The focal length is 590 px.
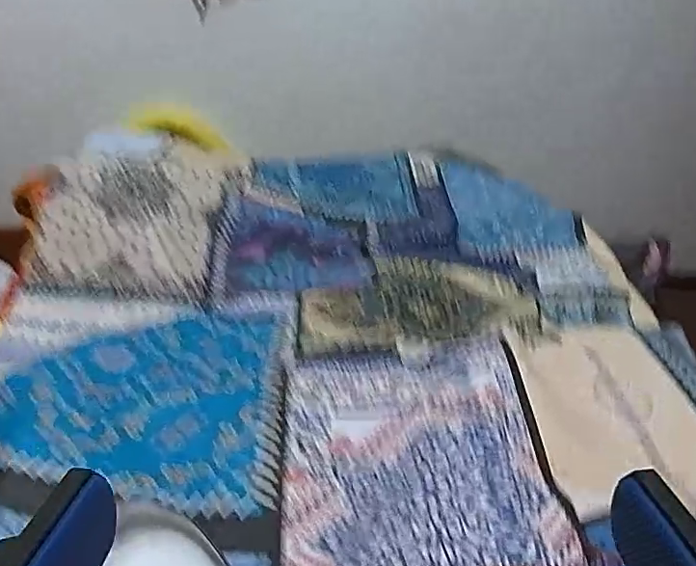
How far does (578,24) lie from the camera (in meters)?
1.542

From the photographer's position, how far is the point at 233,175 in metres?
0.801

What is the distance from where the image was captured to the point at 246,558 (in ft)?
0.968

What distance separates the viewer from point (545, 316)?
0.574 metres

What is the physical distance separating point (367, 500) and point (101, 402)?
0.627 feet

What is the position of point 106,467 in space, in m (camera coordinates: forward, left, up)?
(0.328, 0.148, -0.111)

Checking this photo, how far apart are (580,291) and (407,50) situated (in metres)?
1.029

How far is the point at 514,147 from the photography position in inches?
67.04

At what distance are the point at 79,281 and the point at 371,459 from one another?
1.402 feet

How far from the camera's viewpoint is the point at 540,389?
39.9 cm

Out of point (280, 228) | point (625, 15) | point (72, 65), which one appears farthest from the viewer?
point (625, 15)

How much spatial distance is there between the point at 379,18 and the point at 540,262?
3.180 ft

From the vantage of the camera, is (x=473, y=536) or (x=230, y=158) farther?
(x=230, y=158)

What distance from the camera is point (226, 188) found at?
0.761 meters

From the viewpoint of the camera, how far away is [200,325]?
0.520 metres

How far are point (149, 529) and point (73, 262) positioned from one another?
439mm

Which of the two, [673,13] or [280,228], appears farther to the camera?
[673,13]

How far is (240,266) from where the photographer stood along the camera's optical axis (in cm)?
71.4

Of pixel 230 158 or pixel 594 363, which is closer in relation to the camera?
pixel 594 363

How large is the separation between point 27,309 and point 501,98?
55.74 inches

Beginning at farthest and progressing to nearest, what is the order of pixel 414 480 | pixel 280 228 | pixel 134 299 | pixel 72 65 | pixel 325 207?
pixel 72 65 > pixel 325 207 > pixel 280 228 > pixel 134 299 > pixel 414 480

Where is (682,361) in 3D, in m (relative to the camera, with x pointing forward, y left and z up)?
(0.481, -0.309, -0.070)

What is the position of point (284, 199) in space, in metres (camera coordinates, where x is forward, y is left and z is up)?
(0.811, 0.087, 0.116)
